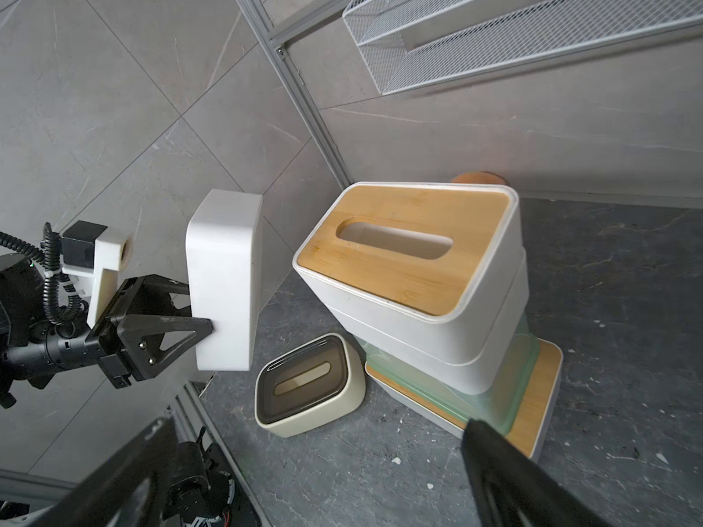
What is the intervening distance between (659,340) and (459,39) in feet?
1.518

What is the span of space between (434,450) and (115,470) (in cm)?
44.9

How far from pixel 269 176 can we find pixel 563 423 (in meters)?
0.745

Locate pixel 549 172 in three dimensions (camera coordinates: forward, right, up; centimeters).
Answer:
(58.5, 36.2, 15.7)

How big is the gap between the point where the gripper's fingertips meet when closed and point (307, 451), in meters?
0.482

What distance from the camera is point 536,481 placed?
7.1 cm

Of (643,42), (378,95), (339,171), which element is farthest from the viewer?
(339,171)

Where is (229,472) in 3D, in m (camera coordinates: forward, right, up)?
(0.530, -0.229, -0.364)

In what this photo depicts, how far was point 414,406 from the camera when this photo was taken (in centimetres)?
43.0

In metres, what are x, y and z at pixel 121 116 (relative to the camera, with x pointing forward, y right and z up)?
(0.536, -0.448, 0.268)

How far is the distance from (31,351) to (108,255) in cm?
12.4

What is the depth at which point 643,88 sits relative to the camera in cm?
43.0

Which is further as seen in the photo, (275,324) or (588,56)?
(275,324)

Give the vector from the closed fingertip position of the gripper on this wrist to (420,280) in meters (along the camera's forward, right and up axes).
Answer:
(0.125, 0.057, 0.039)

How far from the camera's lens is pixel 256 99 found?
719mm

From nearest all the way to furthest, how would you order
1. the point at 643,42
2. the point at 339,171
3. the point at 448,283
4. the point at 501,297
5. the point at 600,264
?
the point at 448,283
the point at 501,297
the point at 643,42
the point at 600,264
the point at 339,171

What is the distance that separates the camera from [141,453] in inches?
2.81

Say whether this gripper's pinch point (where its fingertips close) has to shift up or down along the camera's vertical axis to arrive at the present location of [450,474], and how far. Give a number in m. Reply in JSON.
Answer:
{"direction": "down", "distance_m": 0.210}

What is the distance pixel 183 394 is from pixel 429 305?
757 millimetres

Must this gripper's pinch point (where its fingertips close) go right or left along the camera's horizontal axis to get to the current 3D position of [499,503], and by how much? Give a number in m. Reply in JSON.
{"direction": "right", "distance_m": 0.048}

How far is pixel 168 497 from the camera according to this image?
405 mm

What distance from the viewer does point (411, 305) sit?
209mm

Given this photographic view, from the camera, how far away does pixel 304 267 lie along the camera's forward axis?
11.26 inches

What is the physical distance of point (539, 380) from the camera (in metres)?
0.345

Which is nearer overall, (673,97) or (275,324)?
(673,97)

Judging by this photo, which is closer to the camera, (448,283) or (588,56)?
(448,283)

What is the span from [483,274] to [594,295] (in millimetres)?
370
